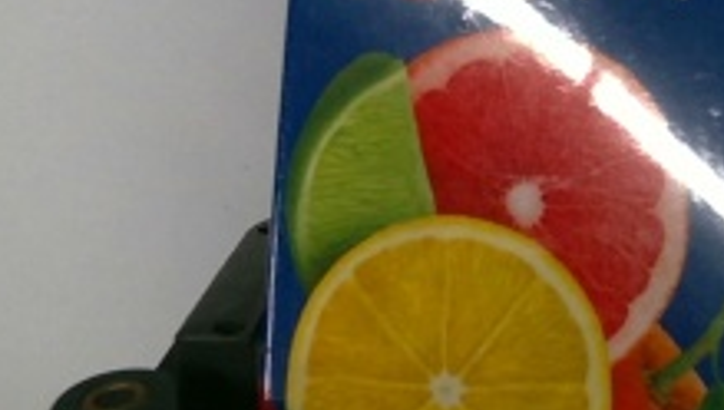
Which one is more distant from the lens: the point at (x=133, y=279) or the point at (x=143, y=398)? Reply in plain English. The point at (x=133, y=279) sits farther back.
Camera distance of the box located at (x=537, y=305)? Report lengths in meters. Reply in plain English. I'd estimate 0.069m.
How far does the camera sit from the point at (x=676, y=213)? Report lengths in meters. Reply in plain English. Close to 0.070m.
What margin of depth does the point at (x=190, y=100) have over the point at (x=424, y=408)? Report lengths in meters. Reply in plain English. Roughly 0.161m.
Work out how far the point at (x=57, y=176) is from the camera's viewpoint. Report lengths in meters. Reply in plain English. I'd estimate 0.228m.
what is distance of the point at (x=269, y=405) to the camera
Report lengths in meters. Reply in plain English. The camera is 0.072m from the point at (x=269, y=405).
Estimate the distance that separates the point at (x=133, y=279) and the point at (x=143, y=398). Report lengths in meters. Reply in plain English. They're about 0.161m apart.
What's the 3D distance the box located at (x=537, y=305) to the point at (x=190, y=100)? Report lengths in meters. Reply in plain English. Estimated: 0.180m.
